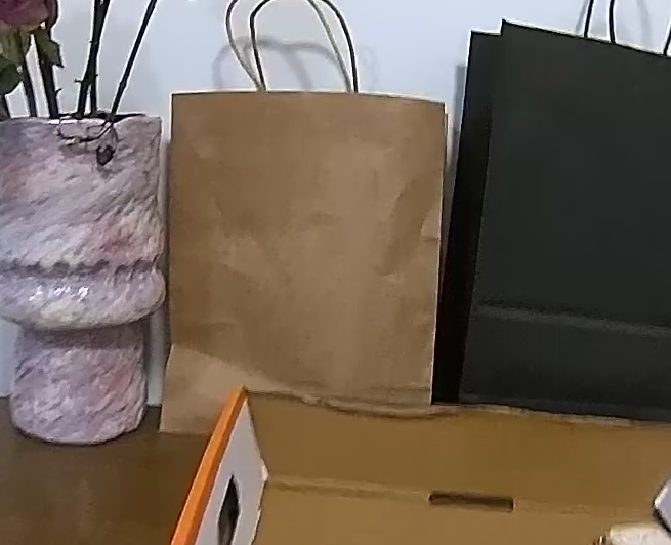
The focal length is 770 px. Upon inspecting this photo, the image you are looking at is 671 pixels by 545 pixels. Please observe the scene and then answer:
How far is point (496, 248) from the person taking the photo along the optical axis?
51.7 centimetres

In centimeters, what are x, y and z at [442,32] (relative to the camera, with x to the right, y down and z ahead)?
(8.6, -19.7, 59.6)

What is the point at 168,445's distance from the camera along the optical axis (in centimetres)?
55.0

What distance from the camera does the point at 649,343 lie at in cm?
53.1

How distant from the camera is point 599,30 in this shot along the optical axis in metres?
0.60

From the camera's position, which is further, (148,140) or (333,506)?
(148,140)

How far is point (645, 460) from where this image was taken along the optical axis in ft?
1.61

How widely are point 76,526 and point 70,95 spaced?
0.34 meters

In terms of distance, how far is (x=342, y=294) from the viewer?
0.56 metres

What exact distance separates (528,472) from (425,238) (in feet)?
0.61

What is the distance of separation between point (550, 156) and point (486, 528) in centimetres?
25.3

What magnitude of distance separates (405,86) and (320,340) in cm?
21.6

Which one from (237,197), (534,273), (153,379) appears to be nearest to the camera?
(534,273)

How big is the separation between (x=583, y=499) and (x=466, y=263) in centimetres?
18.4

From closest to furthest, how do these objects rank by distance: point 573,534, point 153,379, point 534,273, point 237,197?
point 573,534, point 534,273, point 237,197, point 153,379

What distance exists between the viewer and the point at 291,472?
496mm

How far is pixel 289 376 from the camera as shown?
56.9cm

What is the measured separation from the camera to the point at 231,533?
14.74 inches

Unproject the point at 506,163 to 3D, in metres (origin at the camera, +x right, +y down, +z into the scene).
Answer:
(0.115, -0.077, 0.509)

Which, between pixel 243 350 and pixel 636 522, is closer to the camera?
pixel 636 522

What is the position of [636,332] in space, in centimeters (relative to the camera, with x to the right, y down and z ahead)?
(22.0, 3.6, 52.9)

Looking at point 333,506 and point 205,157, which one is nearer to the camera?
point 333,506

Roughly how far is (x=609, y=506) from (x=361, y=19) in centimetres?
41.3
